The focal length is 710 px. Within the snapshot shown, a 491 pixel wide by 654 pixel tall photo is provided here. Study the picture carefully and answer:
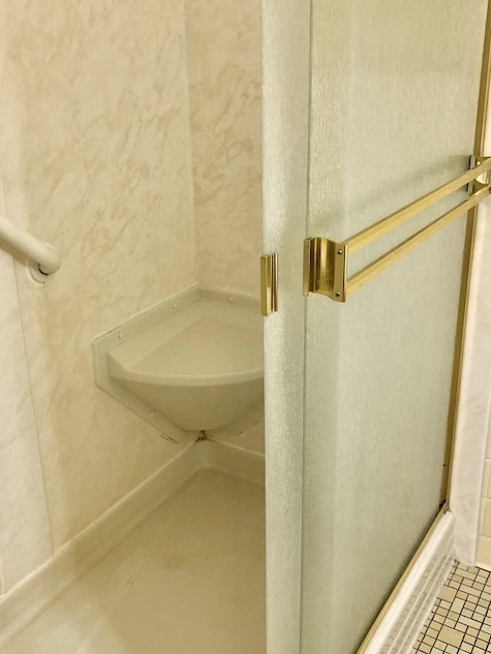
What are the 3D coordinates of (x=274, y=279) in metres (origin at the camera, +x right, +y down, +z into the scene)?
(0.03, -0.05, 0.81)

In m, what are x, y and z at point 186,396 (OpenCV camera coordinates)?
(-0.13, 0.16, 1.61)

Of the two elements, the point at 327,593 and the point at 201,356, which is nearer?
the point at 327,593

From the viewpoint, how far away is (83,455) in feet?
5.38

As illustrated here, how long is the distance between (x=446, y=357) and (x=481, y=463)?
275 mm

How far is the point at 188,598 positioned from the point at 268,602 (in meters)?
0.70

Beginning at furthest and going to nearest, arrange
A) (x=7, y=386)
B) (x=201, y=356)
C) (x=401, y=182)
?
(x=201, y=356) > (x=7, y=386) > (x=401, y=182)

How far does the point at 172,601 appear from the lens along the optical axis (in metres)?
1.59

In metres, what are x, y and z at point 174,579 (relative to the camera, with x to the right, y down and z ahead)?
(-0.17, 0.59, 1.65)

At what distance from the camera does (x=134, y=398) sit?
174 centimetres

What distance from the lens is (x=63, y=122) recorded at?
4.66 feet

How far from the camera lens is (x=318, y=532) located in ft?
3.39

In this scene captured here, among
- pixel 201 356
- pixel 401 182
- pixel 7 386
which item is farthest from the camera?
pixel 201 356

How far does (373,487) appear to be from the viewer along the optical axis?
1.19 meters

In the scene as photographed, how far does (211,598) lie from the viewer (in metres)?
1.60

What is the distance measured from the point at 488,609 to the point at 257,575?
1.65 feet

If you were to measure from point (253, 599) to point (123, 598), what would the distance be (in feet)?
0.96

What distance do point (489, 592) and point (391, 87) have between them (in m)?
1.15

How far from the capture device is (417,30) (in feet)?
3.18

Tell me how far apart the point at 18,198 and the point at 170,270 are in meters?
0.52

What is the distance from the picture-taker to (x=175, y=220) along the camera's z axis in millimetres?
1790

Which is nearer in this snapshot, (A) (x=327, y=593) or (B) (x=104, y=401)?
(A) (x=327, y=593)

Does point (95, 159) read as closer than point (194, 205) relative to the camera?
Yes
